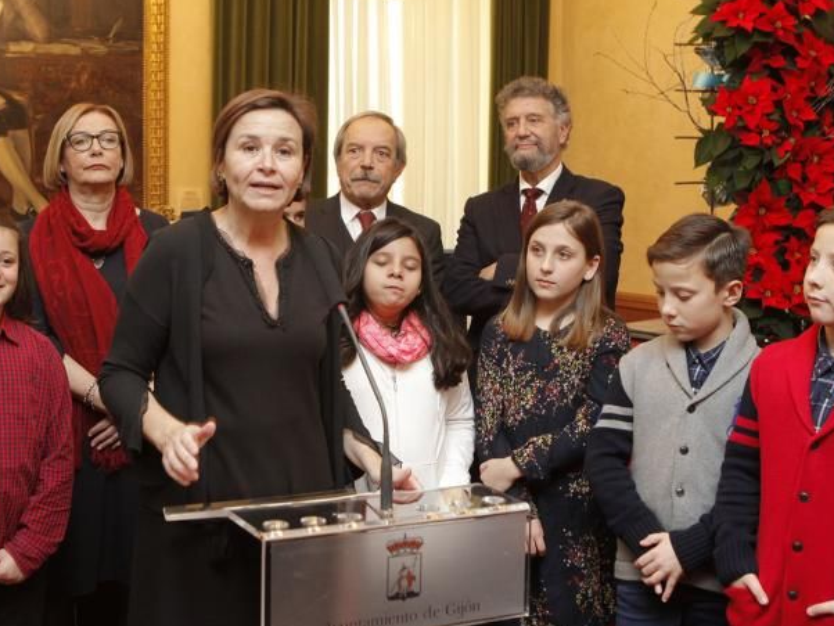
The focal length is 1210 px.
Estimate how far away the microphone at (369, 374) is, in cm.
163.5
